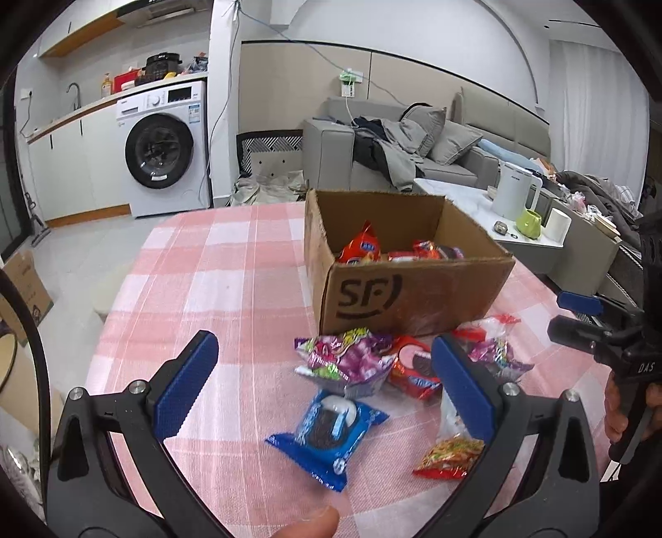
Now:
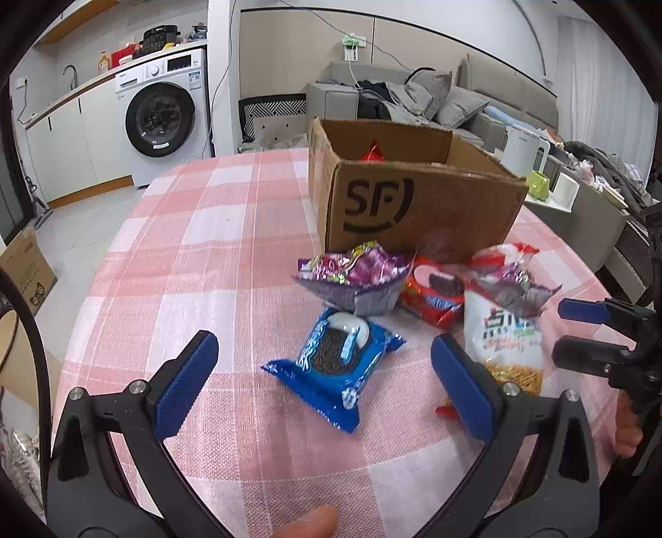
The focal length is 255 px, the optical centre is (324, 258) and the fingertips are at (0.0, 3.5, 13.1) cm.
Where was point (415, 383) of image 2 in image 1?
[396, 449]
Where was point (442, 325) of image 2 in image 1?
[423, 398]
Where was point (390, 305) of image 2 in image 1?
[376, 389]
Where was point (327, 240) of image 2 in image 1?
[321, 325]
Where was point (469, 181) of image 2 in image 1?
[455, 269]
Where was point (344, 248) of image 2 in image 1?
[336, 331]
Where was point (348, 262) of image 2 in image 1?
[340, 347]
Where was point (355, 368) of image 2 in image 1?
[343, 443]
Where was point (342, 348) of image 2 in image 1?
[333, 426]
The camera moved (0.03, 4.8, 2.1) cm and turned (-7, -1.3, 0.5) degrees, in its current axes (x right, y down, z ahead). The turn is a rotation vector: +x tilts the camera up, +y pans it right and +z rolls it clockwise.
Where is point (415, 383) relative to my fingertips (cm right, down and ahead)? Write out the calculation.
Match in image 1: (396, 449)
Lens distortion: too large to triangulate
Depth ≈ 15.4 cm
Right of the camera ≈ 6.3 cm
Down from the camera ≈ 8.7 cm
From the fingertips = (right, down, depth) - fingertips = (6.3, 8.7, 15.4) - (0.0, 3.5, 13.1) = (6.3, 5.2, 2.3) cm
Between the fingers? no
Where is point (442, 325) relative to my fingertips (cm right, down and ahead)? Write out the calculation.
Match in image 1: (423, 398)
Lens distortion: too large to triangulate
Depth ≈ 18.2 cm
Right of the camera ≈ 9.3 cm
Down from the camera ≈ 5.3 cm
From the fingertips = (right, down, depth) - fingertips = (9.3, 5.3, 18.2) - (0.0, 3.5, 13.1) = (9.3, 1.8, 5.1) cm
Between the fingers? no
